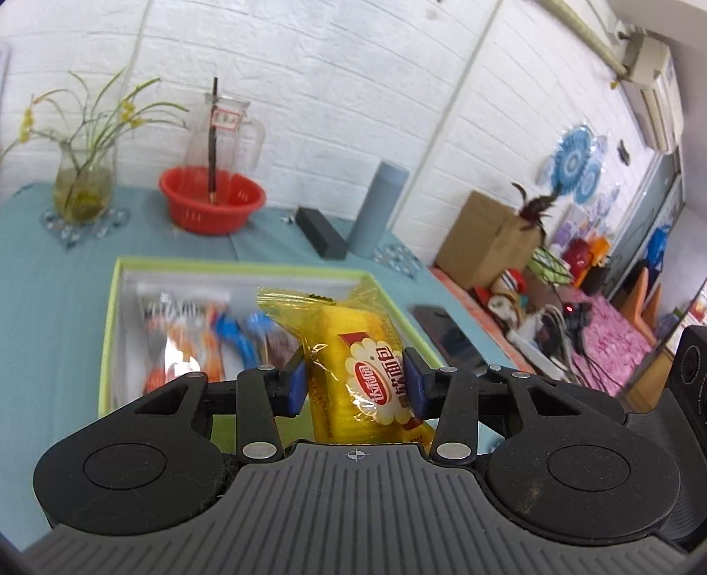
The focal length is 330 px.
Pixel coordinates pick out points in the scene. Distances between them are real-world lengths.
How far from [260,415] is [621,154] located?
1860 mm

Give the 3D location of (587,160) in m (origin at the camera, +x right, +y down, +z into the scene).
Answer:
(0.953, -0.489, 1.076)

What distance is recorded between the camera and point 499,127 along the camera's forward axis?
2.600ft

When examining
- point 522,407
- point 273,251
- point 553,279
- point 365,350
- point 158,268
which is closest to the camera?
point 522,407

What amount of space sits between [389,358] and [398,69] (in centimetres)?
65.7

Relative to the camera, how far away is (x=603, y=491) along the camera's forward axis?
0.129 feet

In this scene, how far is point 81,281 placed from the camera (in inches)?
11.46

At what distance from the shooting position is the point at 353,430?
11.6 cm

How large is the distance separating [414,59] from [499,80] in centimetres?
27.6

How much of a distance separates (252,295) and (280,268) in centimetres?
4.2

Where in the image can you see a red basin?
[211,204]

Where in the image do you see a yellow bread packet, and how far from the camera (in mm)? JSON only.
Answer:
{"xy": [349, 327], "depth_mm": 144}

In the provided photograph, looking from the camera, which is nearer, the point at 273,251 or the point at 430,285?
the point at 273,251

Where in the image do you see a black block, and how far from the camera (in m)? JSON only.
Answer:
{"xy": [321, 237], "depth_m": 0.577}

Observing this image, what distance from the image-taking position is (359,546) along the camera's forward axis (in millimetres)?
38

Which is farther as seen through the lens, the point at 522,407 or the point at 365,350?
the point at 365,350

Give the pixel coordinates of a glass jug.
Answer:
[221, 127]

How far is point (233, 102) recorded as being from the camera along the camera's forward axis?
434mm

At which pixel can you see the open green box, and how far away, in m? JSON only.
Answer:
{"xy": [112, 318], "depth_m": 0.191}

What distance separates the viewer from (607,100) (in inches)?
35.73

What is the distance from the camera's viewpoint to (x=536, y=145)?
897 mm

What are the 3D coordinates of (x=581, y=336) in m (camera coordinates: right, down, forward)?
(0.728, 0.193, 0.893)

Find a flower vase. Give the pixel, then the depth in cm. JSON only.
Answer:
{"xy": [84, 185], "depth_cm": 34.2}
